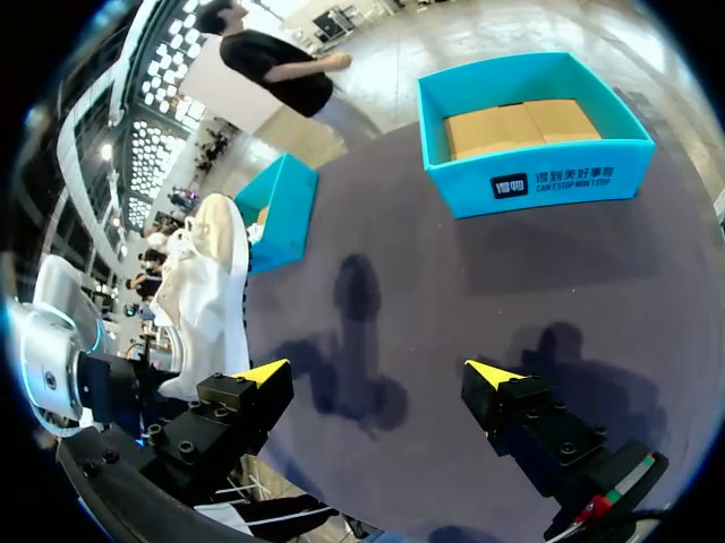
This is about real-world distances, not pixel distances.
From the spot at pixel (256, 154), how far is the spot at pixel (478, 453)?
513.8 cm
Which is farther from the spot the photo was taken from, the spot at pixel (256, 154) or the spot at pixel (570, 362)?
the spot at pixel (256, 154)
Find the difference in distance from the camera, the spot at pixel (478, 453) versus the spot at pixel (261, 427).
20.3 cm
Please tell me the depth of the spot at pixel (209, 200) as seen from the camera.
26.8 cm
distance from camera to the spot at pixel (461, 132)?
43.8 cm
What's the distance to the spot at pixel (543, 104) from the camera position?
33.2 cm
